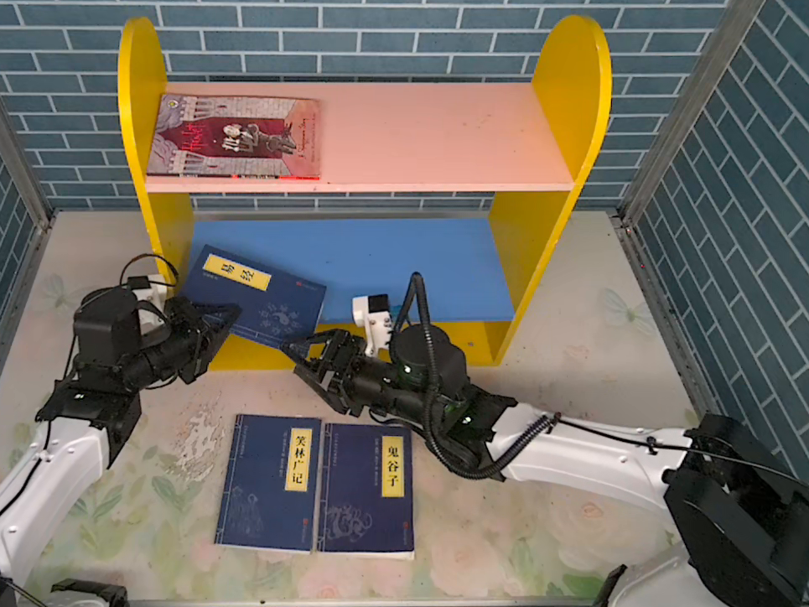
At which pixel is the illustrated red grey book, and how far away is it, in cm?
(240, 137), 74.1 cm
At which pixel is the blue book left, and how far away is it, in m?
(270, 481), 0.872 m
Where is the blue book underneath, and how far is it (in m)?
(366, 509), 0.856 m
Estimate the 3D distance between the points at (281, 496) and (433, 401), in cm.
34.0
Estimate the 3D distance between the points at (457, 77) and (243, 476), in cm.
72.9
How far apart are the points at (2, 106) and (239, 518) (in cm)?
81.2
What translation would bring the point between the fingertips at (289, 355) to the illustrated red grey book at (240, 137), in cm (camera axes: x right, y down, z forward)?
-5.8, -26.8, -4.5
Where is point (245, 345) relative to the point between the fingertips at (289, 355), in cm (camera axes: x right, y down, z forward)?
-5.8, -1.2, 0.9
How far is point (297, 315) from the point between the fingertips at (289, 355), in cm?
7.3
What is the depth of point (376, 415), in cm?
71.2
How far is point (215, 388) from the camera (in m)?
0.995
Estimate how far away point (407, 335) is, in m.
0.652
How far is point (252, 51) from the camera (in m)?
1.021
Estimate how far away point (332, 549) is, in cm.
82.0
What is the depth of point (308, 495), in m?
0.861
